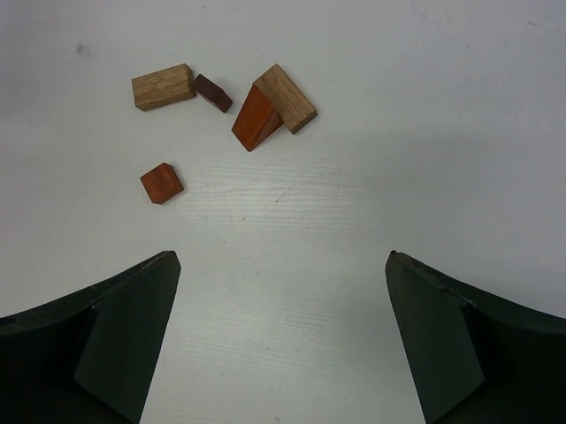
Suppose a gust pushed the tan cuboid leftward in the camera's view. Would that bring it nearer to the reddish-brown wedge side to side?

no

If a tape measure were stretched from the tan cuboid to the tan block at <287, 97>, which way would it unroll in the image, right or left?

right

If the reddish-brown wedge were slid straight toward the reddish-brown cube at <162, 183>, would it move left or right across the image?

left

If the wrist rolled 180 degrees so the camera is upside down, would the reddish-brown cube at <162, 183> show up to the right or left of the tan block at <287, 97>?

right

